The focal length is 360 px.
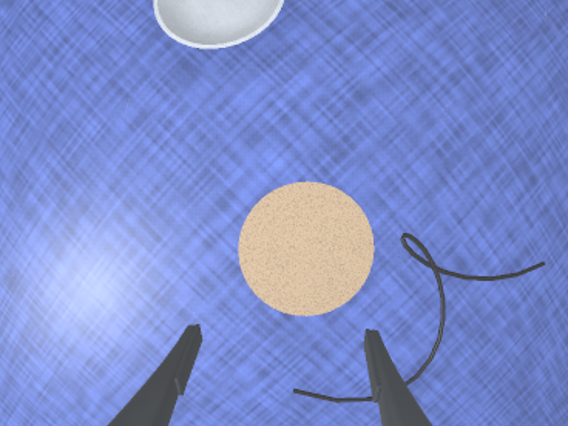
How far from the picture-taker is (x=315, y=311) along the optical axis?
255 millimetres

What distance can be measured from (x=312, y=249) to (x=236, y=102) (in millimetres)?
116

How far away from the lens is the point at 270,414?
264mm

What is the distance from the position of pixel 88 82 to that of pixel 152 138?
0.244 ft

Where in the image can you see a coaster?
(306, 249)

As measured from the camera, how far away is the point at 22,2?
23.2cm

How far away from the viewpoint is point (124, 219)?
25.0 cm

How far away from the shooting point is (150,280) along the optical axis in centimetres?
25.4

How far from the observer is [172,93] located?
0.802 ft

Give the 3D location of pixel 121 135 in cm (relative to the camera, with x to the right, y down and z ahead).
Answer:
(-12.0, -6.0, 24.5)

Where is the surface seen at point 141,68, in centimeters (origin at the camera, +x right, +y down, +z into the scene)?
(-10.6, -10.9, 24.2)

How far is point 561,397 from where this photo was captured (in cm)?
27.5

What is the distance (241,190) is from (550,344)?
0.32m

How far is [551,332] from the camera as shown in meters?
0.27

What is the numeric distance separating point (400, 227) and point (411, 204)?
19 millimetres
